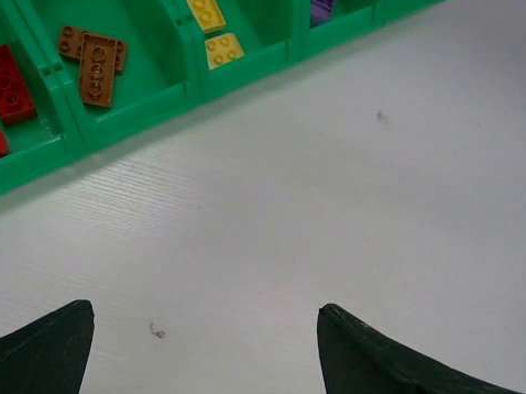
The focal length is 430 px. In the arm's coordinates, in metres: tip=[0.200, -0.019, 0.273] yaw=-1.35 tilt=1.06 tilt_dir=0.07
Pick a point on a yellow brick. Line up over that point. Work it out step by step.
Yellow brick: pixel (211, 12)
Going straight down, the gripper lands at: (138, 321)
Error right in the image ~ 0.061 m
Error up in the image ~ 0.316 m
Image right, in the arm's axes = (cos(yaw), sin(yaw)) = (cos(-1.35), sin(-1.35)) = (0.219, -0.976)
Image up, in the arm's axes = (-sin(yaw), cos(yaw)) = (0.976, 0.219)
Move = error right * image right + error up * image up = 0.061 * (0.219, -0.976) + 0.316 * (0.976, 0.219) = (0.322, 0.010) m
New position = tip + move = (0.200, -0.019) + (0.322, 0.010) = (0.522, -0.009) m
Length of the move = sqrt(0.322**2 + 0.010**2) = 0.322 m
Lined up before moving (within 0.02 m)? 0.322 >= 0.02, so no
